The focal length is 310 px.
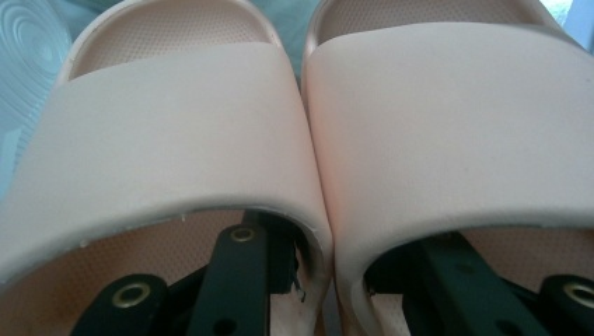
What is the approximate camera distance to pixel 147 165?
2.77 inches

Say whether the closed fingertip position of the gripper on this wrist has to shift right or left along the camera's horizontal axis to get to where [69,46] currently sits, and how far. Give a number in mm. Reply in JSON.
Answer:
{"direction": "left", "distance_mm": 194}

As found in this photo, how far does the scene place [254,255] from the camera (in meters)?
0.06

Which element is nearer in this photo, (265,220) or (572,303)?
(572,303)

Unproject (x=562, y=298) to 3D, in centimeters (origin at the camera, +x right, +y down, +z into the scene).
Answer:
(4.8, 2.4, 5.5)

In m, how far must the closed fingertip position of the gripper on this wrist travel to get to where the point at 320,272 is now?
0.04

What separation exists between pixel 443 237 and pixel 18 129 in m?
0.23

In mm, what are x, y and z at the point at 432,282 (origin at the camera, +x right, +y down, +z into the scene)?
(26, 22, 57)

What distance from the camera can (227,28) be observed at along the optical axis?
0.501 ft

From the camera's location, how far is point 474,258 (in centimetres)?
6.1

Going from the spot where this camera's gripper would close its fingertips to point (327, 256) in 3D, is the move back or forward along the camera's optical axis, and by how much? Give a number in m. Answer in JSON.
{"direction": "back", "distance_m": 0.034}

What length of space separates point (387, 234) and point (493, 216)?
22mm

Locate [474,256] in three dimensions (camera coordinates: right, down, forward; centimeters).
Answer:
(3.6, 1.8, 6.1)

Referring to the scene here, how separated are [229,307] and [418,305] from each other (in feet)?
0.13

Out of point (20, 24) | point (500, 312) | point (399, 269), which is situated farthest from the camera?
point (20, 24)

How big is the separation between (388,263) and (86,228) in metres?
0.07

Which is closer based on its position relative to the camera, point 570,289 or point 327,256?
point 570,289

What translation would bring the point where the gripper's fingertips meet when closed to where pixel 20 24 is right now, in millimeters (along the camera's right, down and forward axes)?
(-191, -101, 88)

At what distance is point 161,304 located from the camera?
0.177 feet

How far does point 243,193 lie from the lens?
69 millimetres

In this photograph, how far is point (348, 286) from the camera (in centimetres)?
7.5

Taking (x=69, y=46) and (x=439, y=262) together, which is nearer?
(x=439, y=262)

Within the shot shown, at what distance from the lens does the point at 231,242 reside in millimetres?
66

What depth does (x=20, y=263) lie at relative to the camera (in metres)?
0.06

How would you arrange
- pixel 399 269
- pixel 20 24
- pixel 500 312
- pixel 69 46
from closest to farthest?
pixel 500 312 → pixel 399 269 → pixel 20 24 → pixel 69 46

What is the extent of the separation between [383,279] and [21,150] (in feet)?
0.71
